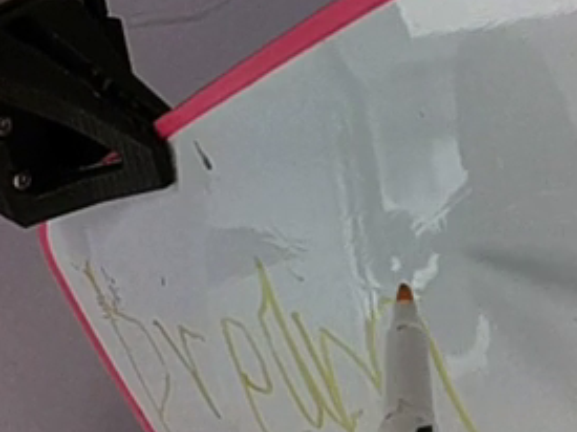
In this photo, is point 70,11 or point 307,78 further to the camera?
point 70,11

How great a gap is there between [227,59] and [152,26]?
0.067 m

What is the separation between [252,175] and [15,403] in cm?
52.1

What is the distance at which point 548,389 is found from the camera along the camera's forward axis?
0.476ft

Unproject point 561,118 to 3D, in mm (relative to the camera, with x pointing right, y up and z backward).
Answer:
(47, 17, -118)

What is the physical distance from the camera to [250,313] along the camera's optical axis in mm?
211

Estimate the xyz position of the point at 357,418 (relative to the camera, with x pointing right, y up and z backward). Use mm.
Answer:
(18, -57, -199)

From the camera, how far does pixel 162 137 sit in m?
0.202

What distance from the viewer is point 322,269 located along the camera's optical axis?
180 mm

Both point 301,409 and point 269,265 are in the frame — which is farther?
point 301,409

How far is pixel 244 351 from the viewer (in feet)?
0.735

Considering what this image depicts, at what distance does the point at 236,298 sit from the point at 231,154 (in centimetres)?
5.0

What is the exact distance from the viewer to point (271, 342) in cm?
21.1

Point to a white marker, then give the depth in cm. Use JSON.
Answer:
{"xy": [405, 401], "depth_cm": 11.0}

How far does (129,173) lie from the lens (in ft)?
0.686

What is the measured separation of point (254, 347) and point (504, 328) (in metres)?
0.092

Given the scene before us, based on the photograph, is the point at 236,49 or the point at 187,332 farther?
the point at 236,49

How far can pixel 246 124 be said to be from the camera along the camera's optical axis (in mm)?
175
